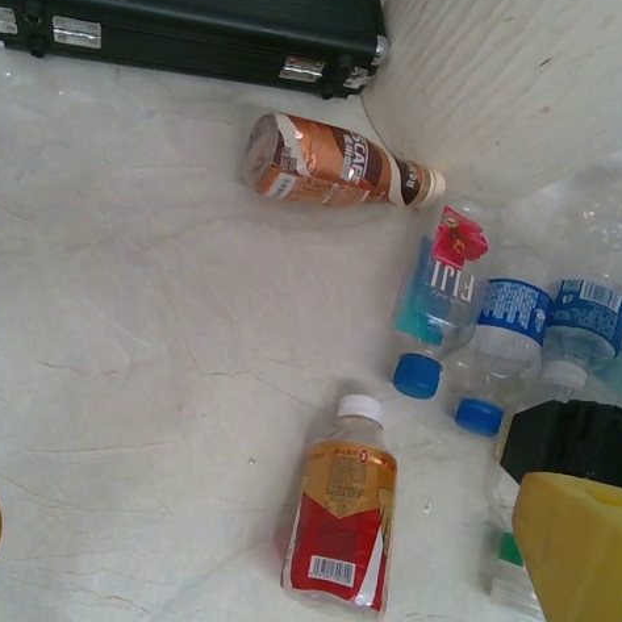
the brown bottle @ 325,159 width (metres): 0.054
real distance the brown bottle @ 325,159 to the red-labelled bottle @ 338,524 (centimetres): 23.7
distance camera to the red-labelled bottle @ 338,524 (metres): 0.294
